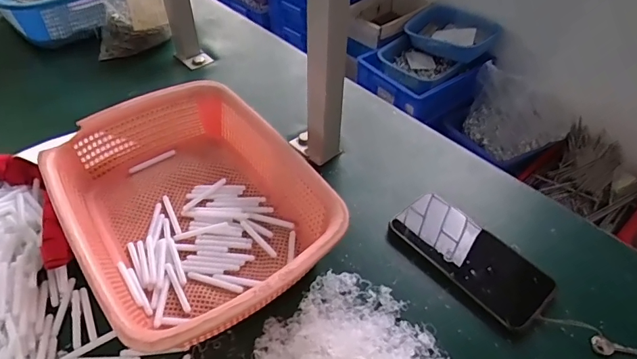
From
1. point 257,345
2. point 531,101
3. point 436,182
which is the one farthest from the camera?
point 531,101

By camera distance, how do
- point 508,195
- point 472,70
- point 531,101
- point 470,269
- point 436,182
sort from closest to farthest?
1. point 470,269
2. point 508,195
3. point 436,182
4. point 531,101
5. point 472,70

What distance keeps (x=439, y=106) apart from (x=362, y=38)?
342mm

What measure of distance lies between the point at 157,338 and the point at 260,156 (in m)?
0.231

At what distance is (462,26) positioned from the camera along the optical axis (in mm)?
1443

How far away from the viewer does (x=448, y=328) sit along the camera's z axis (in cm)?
39.7

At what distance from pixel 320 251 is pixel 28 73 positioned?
2.064 feet

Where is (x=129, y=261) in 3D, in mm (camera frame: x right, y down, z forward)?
(-190, 82, 437)

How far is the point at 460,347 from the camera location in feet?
1.258

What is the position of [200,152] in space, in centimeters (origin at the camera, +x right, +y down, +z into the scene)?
(-14.8, -3.4, 54.4)

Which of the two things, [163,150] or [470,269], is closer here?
[470,269]

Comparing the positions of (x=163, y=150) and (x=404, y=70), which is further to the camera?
(x=404, y=70)

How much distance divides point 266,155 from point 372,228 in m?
0.142

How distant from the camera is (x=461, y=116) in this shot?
1.363 meters

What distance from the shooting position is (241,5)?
1.682 meters

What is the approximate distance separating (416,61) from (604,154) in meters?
0.613

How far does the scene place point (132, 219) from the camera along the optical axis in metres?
0.481

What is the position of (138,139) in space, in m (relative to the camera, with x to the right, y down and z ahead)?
(-0.217, -0.049, 0.525)

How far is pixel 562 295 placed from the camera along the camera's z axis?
0.419 meters

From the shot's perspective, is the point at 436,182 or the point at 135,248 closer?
the point at 135,248

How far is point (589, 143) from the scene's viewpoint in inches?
50.11

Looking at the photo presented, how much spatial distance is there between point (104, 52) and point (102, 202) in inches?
12.40

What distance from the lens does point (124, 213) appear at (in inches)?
19.10
